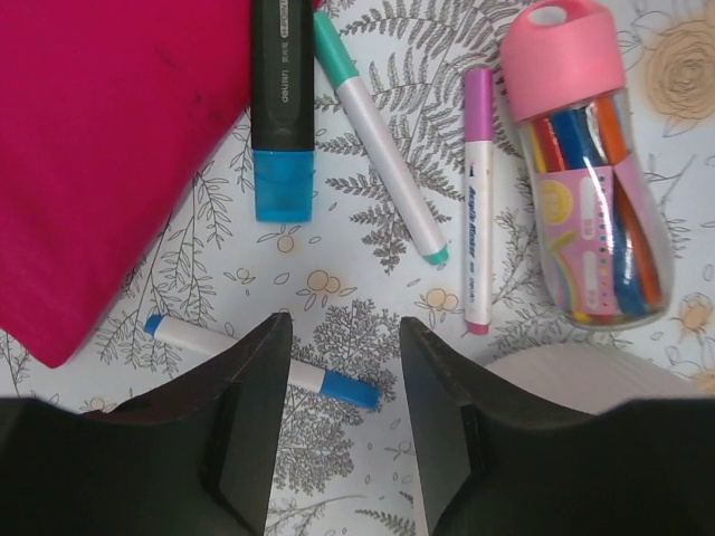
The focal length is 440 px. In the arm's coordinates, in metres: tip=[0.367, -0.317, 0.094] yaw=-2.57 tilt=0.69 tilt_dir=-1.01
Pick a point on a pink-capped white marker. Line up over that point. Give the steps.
Pink-capped white marker: pixel (477, 78)
Where the gripper would land: (344, 282)
Offset right in the image ≈ 0.057 m
Offset up in the image ≈ 0.094 m
Image right, in the arm's axes = (cos(yaw), sin(yaw)) = (cos(-2.57), sin(-2.57)) = (-0.841, -0.541)
Image up, in the arm's axes = (-sin(yaw), cos(yaw)) = (0.541, -0.841)
Move = offset right × image right + offset up × image up = 0.057 × (-0.841, -0.541) + 0.094 × (0.541, -0.841) = (0.003, -0.110) m
Target = tip + move = (0.367, -0.317) + (0.003, -0.110) = (0.370, -0.427) m
Length of the move = √(0.003² + (-0.110)²) = 0.110 m
Lined up to begin with (within 0.02 m)? 0.110 ≥ 0.02, so no
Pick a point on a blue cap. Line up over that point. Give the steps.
Blue cap: pixel (282, 172)
Where the gripper would land: (344, 282)
Offset right in the image ≈ -0.028 m
Offset up in the image ≈ 0.053 m
Image right, in the arm's axes = (cos(yaw), sin(yaw)) = (cos(-2.57), sin(-2.57)) = (-0.841, -0.541)
Image up, in the arm's axes = (-sin(yaw), cos(yaw)) = (0.541, -0.841)
Move = offset right × image right + offset up × image up = -0.028 × (-0.841, -0.541) + 0.053 × (0.541, -0.841) = (0.052, -0.029) m
Target = tip + move = (0.367, -0.317) + (0.052, -0.029) = (0.419, -0.346) m
Length of the move = √(0.052² + (-0.029)²) = 0.060 m
Lined up to begin with (within 0.02 m)? 0.060 ≥ 0.02, so no
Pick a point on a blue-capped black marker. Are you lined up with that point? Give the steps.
Blue-capped black marker: pixel (282, 22)
Where the gripper would land: (344, 282)
Offset right in the image ≈ -0.025 m
Offset up in the image ≈ 0.110 m
Image right, in the arm's axes = (cos(yaw), sin(yaw)) = (cos(-2.57), sin(-2.57)) = (-0.841, -0.541)
Image up, in the arm's axes = (-sin(yaw), cos(yaw)) = (0.541, -0.841)
Move = offset right × image right + offset up × image up = -0.025 × (-0.841, -0.541) + 0.110 × (0.541, -0.841) = (0.081, -0.079) m
Target = tip + move = (0.367, -0.317) + (0.081, -0.079) = (0.448, -0.396) m
Length of the move = √(0.081² + (-0.079)²) = 0.113 m
Lined up (within 0.02 m)? 0.113 ≥ 0.02, so no
